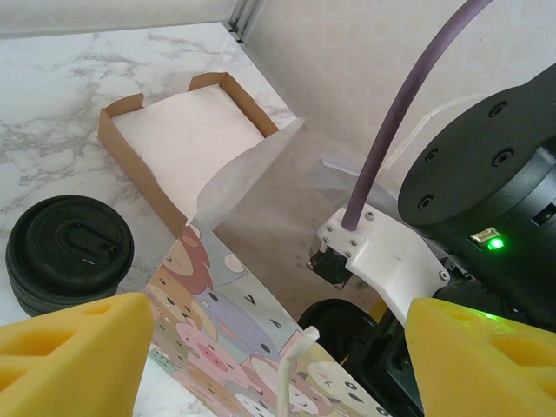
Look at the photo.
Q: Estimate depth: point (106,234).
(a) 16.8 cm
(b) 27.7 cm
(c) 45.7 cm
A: (b) 27.7 cm
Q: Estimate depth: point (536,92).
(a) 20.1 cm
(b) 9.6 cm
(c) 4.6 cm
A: (b) 9.6 cm
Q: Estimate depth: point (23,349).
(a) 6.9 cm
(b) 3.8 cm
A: (a) 6.9 cm
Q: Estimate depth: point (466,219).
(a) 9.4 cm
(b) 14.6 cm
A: (a) 9.4 cm
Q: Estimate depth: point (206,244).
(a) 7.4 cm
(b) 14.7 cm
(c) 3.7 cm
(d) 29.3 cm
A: (b) 14.7 cm
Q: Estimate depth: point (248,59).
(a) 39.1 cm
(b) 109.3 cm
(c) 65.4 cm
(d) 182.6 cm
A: (c) 65.4 cm
